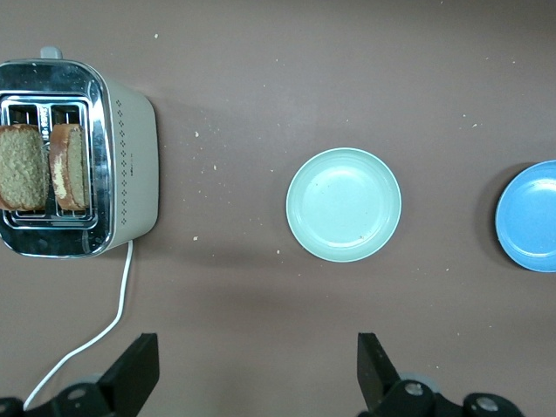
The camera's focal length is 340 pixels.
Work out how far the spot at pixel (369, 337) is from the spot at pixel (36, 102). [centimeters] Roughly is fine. approx. 47 cm
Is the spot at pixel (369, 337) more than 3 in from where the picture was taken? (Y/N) Y
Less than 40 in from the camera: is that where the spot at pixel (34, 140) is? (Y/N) Y
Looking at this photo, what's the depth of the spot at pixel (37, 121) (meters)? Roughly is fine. approx. 0.44 m
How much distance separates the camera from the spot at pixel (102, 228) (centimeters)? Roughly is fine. approx. 43 cm
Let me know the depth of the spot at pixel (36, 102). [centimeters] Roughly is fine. approx. 41 cm
